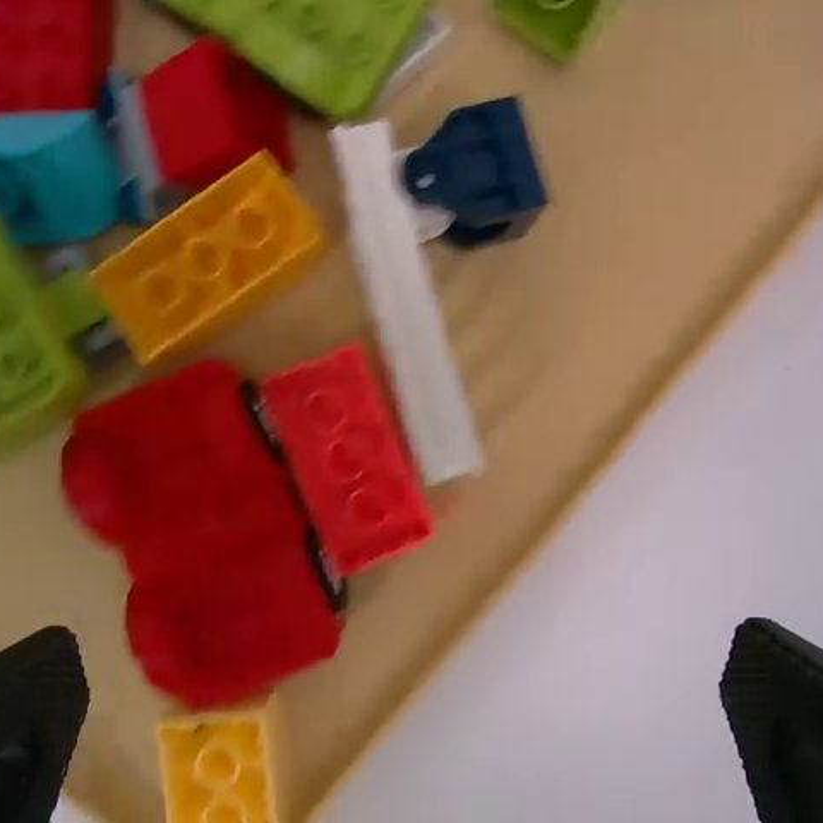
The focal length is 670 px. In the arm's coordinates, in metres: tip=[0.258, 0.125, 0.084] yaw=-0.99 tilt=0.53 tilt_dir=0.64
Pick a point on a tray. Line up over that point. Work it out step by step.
Tray: at (597, 328)
Where the gripper would land: (420, 554)
Offset right in the image ≈ 0.057 m
Offset up in the image ≈ 0.071 m
Image right, in the arm's axes = (cos(yaw), sin(yaw)) = (cos(-0.99), sin(-0.99)) = (0.549, -0.836)
Image up, in the arm's axes = (-sin(yaw), cos(yaw)) = (0.836, 0.549)
Move = offset right × image right + offset up × image up = 0.057 × (0.549, -0.836) + 0.071 × (0.836, 0.549) = (0.091, -0.009) m
Target = tip + move = (0.258, 0.125) + (0.091, -0.009) = (0.349, 0.116) m
Distance to move = √(0.091² + (-0.009)²) = 0.091 m
Lined up already (within 0.02 m)? 0.091 ≥ 0.02, so no
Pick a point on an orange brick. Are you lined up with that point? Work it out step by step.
Orange brick: at (211, 258)
Where the gripper would land: (420, 554)
Offset right in the image ≈ -0.059 m
Offset up in the image ≈ 0.089 m
Image right, in the arm's axes = (cos(yaw), sin(yaw)) = (cos(-0.99), sin(-0.99)) = (0.549, -0.836)
Image up, in the arm's axes = (-sin(yaw), cos(yaw)) = (0.836, 0.549)
Move = offset right × image right + offset up × image up = -0.059 × (0.549, -0.836) + 0.089 × (0.836, 0.549) = (0.042, 0.098) m
Target = tip + move = (0.258, 0.125) + (0.042, 0.098) = (0.300, 0.223) m
Distance to move = √(0.042² + 0.098²) = 0.107 m
Lined up (within 0.02 m)? 0.107 ≥ 0.02, so no
